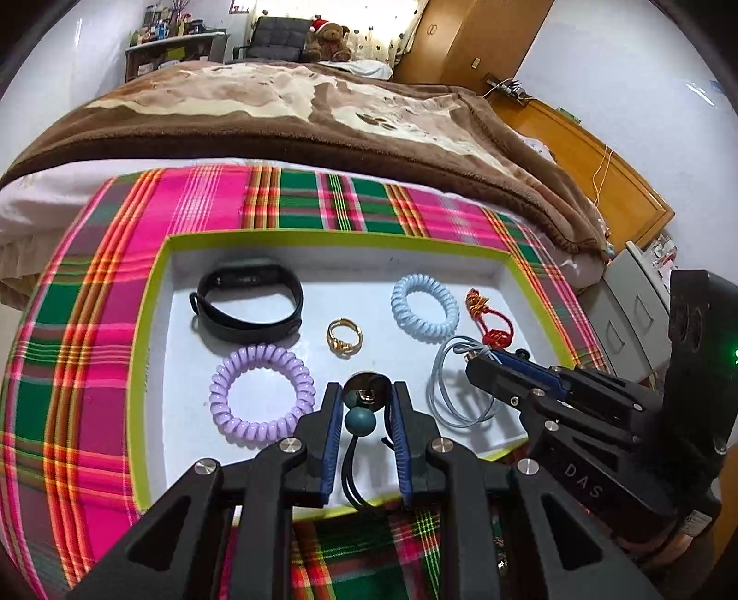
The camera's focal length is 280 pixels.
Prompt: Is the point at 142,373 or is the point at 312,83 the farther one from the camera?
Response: point at 312,83

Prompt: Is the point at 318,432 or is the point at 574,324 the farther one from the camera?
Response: point at 574,324

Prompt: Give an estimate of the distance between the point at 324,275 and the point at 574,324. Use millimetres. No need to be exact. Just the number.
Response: 288

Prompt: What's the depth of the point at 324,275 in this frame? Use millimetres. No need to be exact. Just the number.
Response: 190

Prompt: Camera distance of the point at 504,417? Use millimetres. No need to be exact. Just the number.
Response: 170

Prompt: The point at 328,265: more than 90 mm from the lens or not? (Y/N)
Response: Y.

